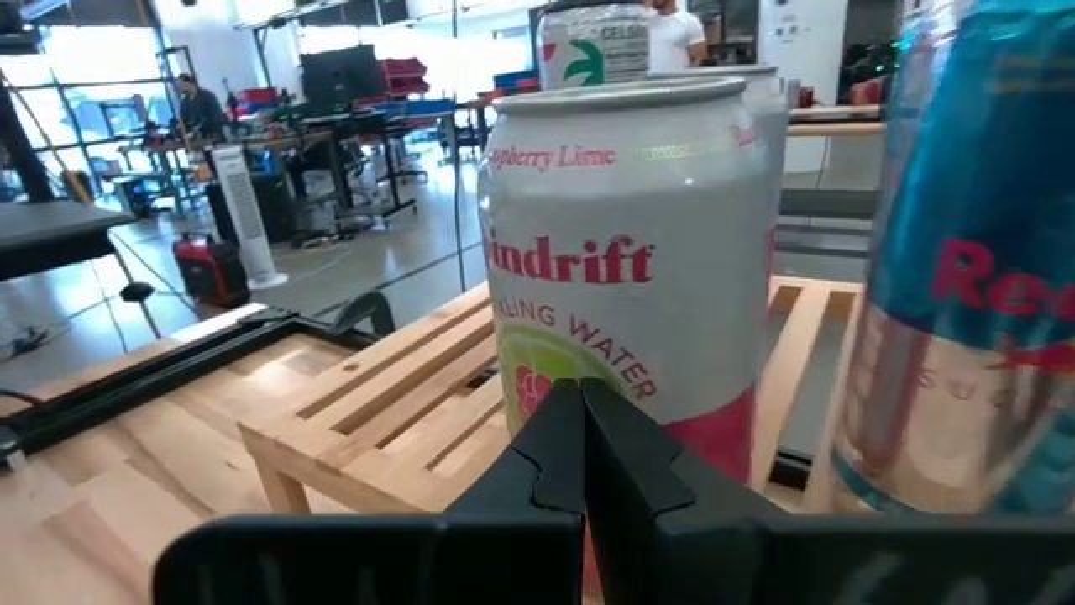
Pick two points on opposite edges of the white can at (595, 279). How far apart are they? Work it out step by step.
Actual span ≈ 5.9 cm
Opposite edges: (489, 279), (765, 279)
Apparent span = 765 - 489 = 276 px
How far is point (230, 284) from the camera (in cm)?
328.2
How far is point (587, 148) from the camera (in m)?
0.097
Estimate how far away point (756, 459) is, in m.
0.184
